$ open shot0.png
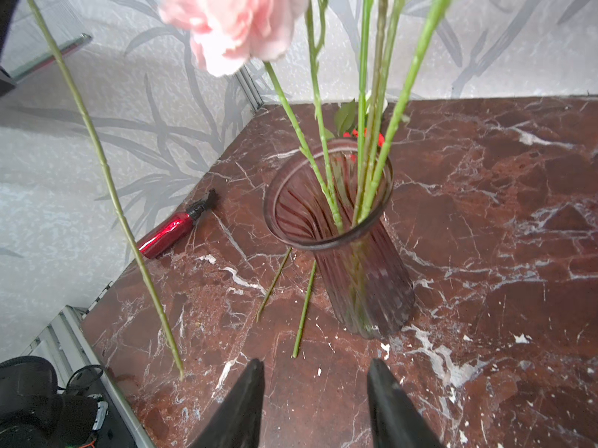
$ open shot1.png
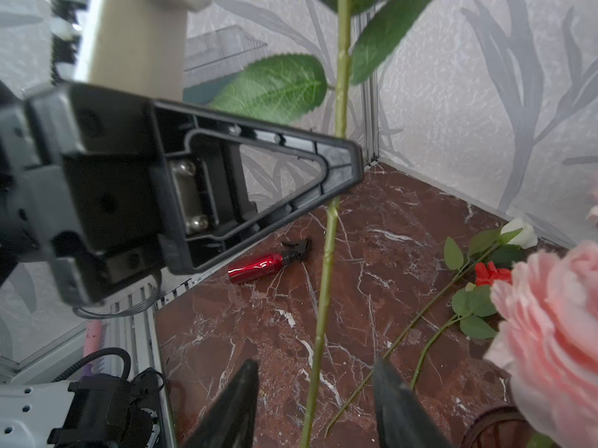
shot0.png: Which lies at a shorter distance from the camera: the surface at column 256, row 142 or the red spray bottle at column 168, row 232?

Out of the surface at column 256, row 142 and the red spray bottle at column 168, row 232, closest to the camera is the red spray bottle at column 168, row 232.

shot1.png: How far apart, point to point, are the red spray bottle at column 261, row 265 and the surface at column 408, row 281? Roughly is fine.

A string stretched from the red spray bottle at column 261, row 265 to the surface at column 408, row 281 would measure 0.30 m.

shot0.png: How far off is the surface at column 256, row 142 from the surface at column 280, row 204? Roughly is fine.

The direct distance between the surface at column 280, row 204 and the surface at column 256, row 142 works out to 0.54 m.

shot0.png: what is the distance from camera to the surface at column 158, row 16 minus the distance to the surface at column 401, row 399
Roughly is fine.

The difference in camera distance, the surface at column 158, row 16 minus the surface at column 401, row 399, is 0.55 m.

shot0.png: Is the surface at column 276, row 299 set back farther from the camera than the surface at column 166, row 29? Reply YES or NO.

NO

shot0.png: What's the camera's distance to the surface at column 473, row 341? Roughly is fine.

Along the camera's viewing axis, the surface at column 473, row 341 is 0.27 m out.

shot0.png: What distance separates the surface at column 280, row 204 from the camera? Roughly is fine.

The surface at column 280, row 204 has a depth from the camera of 0.21 m.

